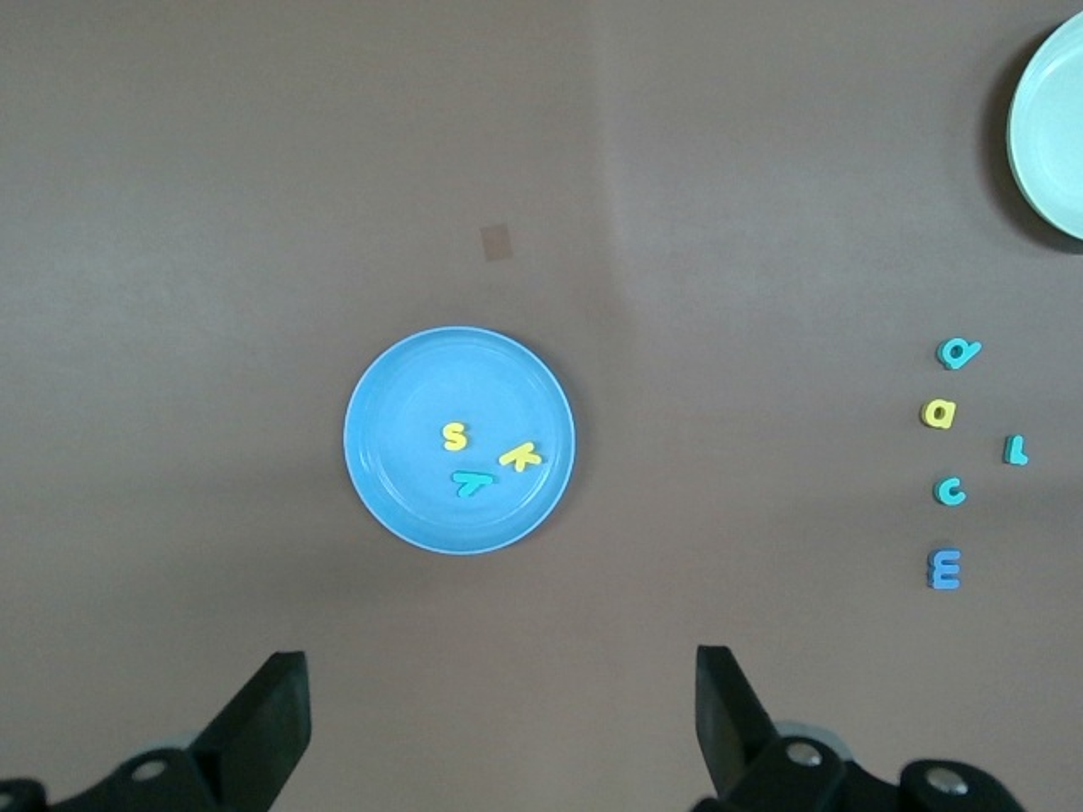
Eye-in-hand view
the blue plate at <461, 427> - width: 197 millimetres
